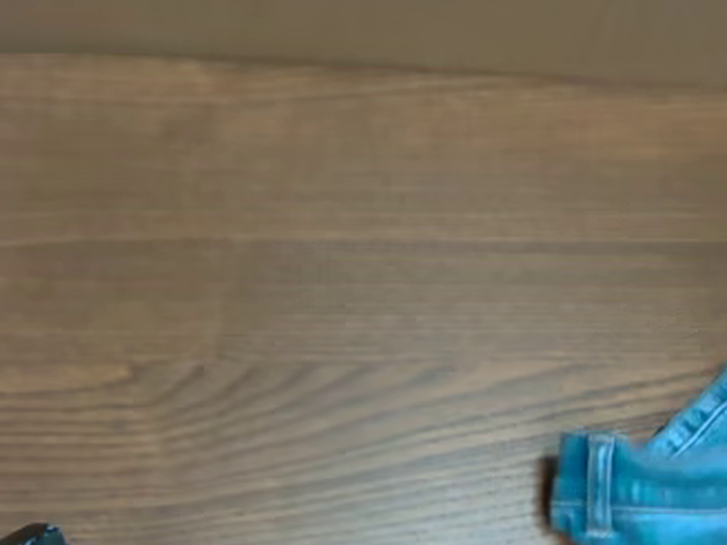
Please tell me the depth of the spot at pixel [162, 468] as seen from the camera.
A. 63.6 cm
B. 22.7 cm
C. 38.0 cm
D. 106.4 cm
C
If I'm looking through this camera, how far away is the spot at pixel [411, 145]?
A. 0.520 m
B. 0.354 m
A
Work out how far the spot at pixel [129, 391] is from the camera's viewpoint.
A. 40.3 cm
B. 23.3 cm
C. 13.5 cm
A
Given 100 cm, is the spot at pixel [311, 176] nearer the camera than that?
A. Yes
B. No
A
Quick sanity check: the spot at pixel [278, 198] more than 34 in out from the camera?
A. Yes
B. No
B
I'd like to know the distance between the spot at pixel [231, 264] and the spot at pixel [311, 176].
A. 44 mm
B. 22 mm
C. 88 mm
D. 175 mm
C
